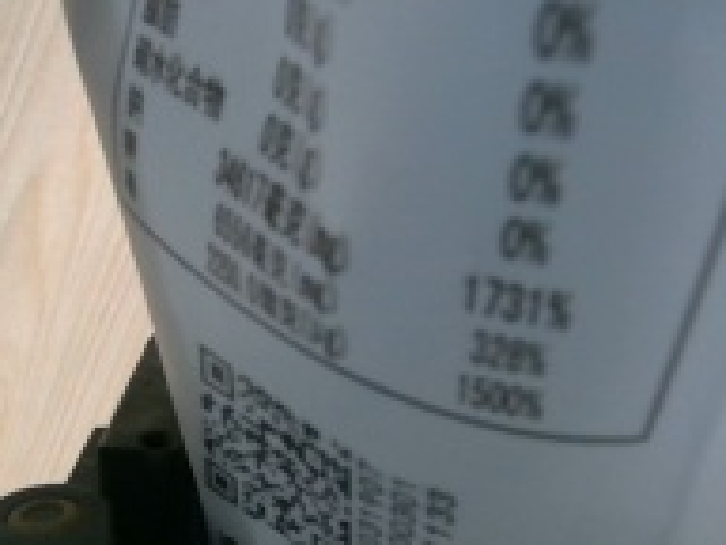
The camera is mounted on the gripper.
The distance between the lens and the packet at column 482, row 160 is 1.8 inches.
Taking pixel column 406, row 429 as the reference, pixel column 62, row 331 is farther away by 9.0 inches.
Pixel column 73, row 331 appears at a camera distance of 11.6 inches.
